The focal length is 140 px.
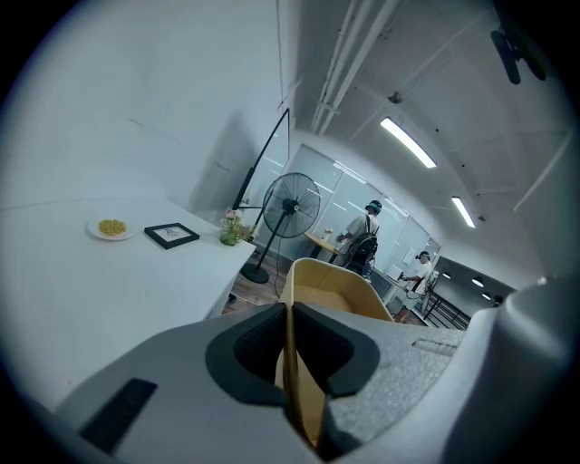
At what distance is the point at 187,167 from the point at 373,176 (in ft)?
11.302

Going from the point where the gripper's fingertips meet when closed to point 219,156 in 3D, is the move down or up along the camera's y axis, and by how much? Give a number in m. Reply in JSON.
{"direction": "up", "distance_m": 0.652}

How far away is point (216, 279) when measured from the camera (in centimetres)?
32.2

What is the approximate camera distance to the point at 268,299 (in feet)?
4.767

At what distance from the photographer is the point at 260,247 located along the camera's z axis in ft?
9.243

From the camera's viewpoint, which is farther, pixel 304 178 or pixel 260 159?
pixel 304 178

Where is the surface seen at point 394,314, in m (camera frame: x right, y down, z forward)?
(2.677, 2.090, 2.739)

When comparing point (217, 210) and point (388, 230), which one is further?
point (388, 230)

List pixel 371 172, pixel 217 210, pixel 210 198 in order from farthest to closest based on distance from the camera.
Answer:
1. pixel 371 172
2. pixel 217 210
3. pixel 210 198

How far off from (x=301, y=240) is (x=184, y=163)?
102.67 inches

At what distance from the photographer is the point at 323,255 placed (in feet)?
10.143

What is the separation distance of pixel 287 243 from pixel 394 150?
346.3cm

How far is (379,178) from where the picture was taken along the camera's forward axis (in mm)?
2780

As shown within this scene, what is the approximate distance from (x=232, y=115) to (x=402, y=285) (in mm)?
3596

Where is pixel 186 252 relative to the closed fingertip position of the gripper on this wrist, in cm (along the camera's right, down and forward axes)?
(-32.0, 0.2, 23.5)

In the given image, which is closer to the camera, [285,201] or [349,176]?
[285,201]

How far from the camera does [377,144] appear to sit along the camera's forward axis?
8.454 feet

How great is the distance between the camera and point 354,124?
8.119 ft

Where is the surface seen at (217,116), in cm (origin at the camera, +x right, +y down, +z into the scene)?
(-45.6, -72.9, 63.1)

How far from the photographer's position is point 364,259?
1.679 meters

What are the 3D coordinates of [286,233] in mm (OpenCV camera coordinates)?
(-58, -3, 1719)

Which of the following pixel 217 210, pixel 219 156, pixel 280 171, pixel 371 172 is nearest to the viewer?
pixel 219 156

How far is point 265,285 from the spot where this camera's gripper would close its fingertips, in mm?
1732

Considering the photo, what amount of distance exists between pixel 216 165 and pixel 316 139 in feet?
8.260

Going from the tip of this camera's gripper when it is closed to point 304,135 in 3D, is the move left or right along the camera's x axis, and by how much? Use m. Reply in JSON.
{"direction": "right", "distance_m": 0.263}

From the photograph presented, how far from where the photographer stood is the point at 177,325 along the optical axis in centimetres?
16.1

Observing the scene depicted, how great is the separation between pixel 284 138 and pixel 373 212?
1.465 metres
